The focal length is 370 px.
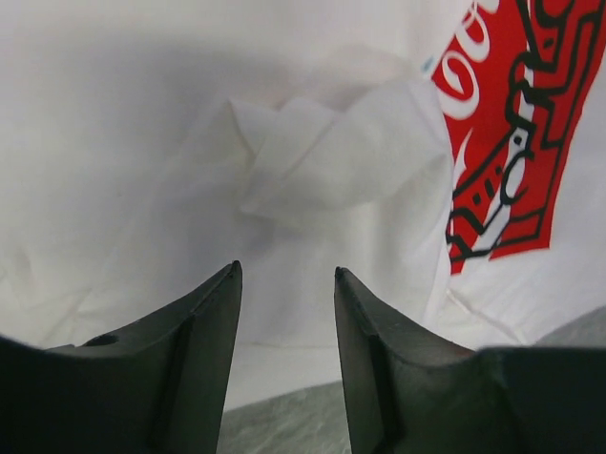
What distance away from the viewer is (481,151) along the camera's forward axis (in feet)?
0.811

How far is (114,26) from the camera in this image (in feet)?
0.423

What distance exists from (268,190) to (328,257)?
5.6 centimetres

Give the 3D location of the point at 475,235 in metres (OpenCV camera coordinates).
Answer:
(0.129, 0.006, 0.277)

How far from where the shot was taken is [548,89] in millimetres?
255

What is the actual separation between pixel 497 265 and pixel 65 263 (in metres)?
0.301

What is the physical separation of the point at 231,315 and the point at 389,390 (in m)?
0.083

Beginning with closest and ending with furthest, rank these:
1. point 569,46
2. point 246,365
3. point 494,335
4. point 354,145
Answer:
point 354,145
point 246,365
point 569,46
point 494,335

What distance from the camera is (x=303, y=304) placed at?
21.0 cm

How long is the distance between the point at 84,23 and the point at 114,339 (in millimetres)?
110

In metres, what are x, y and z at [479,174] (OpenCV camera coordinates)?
(0.120, -0.036, 0.253)

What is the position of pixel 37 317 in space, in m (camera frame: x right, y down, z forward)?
(-0.108, 0.037, 0.150)

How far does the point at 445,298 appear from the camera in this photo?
272 millimetres

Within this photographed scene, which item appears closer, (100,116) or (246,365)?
(100,116)

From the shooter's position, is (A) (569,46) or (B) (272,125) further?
(A) (569,46)

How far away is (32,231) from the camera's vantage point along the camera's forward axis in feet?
0.452

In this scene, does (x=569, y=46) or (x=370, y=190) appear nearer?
(x=370, y=190)

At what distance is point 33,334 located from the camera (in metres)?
0.151

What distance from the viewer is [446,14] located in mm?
176

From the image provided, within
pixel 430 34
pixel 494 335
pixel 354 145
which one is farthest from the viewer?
pixel 494 335

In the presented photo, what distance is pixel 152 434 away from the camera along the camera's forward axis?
0.228 ft

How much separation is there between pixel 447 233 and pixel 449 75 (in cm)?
10.5

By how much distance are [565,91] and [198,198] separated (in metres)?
0.267
